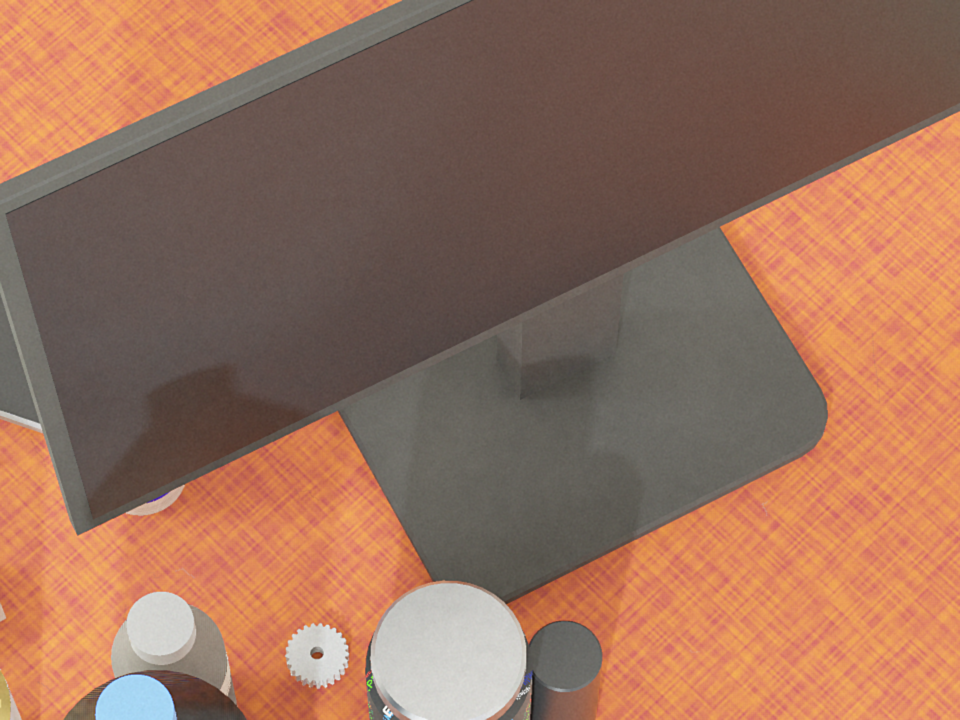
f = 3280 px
Check the photo: how much farther is the monitor seen at 453,239 than the spot at 78,151? In meters, please. Round it.
Depth difference is 0.2 m.
What's the depth of the gear seen at 322,666 in this frame? In meters, please. Round it.
Its depth is about 1.6 m.
Range to the cylinder seen at 565,672? In meters, please. Round it.
1.5 m or so.
Roughly how far is the gear seen at 322,666 from the monitor seen at 453,239 in the actual scene? In meters, please. Round it.
Looks like 0.3 m.
